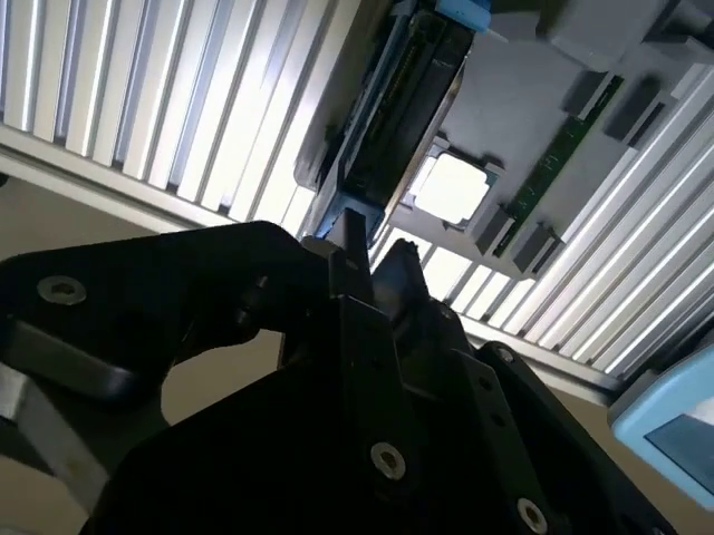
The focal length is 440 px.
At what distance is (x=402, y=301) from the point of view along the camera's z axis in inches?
5.13

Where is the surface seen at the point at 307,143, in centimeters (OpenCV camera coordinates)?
(-3.3, -8.4, 30.5)

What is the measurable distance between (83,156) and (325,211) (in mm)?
246

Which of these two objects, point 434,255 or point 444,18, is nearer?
point 444,18

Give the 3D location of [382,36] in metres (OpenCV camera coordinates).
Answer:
(0.016, -0.136, 0.261)

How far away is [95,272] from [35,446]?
0.094ft

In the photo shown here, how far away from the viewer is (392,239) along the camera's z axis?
350 millimetres

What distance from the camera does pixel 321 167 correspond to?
0.30 meters

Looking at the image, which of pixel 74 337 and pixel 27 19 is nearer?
pixel 74 337

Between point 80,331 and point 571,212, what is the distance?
334 mm

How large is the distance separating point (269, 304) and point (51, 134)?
302mm

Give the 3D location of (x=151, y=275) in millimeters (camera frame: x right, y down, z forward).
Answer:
(-38, 2, 83)

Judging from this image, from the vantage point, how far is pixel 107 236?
351mm

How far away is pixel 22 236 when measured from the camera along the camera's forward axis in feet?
1.16

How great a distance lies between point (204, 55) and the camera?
0.28 m

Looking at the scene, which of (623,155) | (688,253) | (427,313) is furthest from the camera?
(688,253)

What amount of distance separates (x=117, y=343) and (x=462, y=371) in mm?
66

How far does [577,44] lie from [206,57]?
22.7 centimetres

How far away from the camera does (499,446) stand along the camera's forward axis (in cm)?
7.7

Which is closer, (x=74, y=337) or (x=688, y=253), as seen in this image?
(x=74, y=337)

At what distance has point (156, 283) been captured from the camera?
3.22 inches

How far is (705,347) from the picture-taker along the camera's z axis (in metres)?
0.36

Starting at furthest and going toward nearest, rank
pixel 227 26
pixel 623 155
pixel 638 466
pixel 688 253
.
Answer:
pixel 638 466, pixel 688 253, pixel 623 155, pixel 227 26
